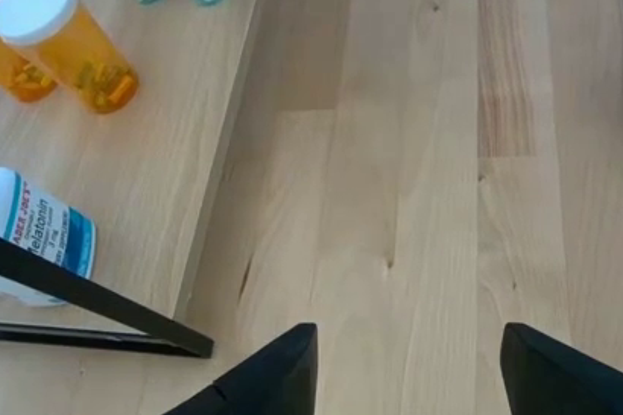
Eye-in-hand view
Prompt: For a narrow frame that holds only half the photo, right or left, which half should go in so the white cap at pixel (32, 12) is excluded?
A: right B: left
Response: A: right

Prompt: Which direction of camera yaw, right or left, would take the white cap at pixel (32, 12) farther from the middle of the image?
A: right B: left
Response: A: right

